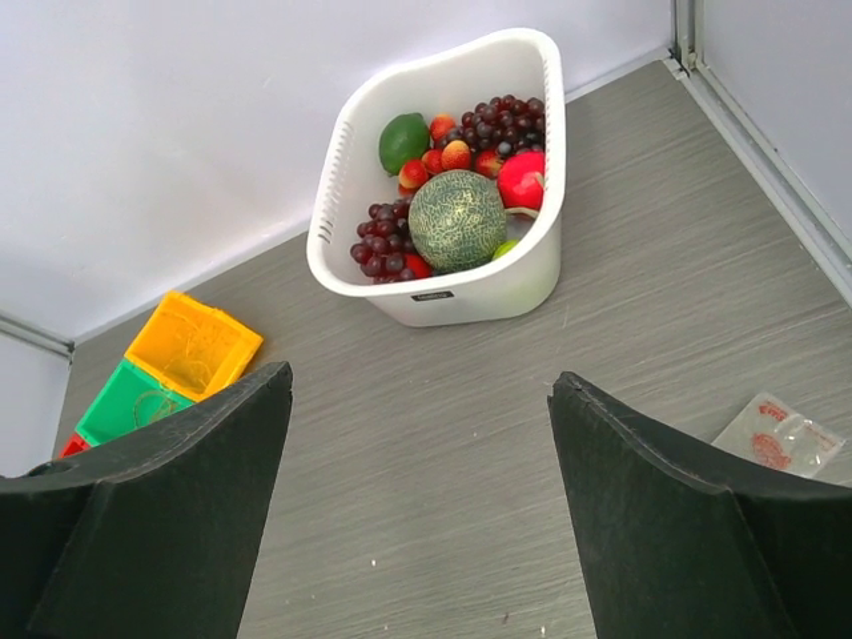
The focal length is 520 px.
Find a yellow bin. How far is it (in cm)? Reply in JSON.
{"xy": [191, 346], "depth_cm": 82.6}
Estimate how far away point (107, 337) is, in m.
0.945
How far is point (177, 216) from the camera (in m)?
0.819
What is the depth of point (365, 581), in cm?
54.8
